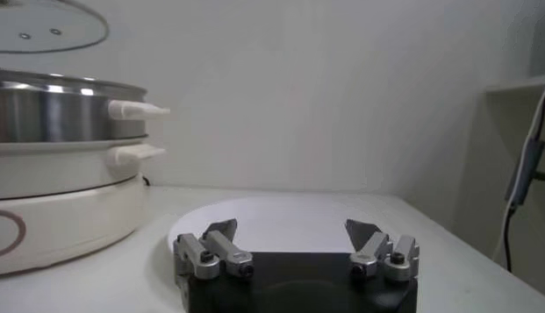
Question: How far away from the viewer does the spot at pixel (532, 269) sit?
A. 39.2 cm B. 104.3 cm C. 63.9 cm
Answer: C.

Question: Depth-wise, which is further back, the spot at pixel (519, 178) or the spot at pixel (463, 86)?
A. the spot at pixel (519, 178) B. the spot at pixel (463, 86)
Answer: B.

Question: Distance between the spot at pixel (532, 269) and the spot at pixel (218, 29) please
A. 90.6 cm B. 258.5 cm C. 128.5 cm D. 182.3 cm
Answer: A.

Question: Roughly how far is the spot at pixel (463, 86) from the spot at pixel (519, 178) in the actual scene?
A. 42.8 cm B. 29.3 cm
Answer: B.

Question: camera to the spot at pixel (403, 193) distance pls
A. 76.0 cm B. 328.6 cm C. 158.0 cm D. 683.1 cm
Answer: A.

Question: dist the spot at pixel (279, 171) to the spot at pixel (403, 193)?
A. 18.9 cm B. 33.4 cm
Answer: B.

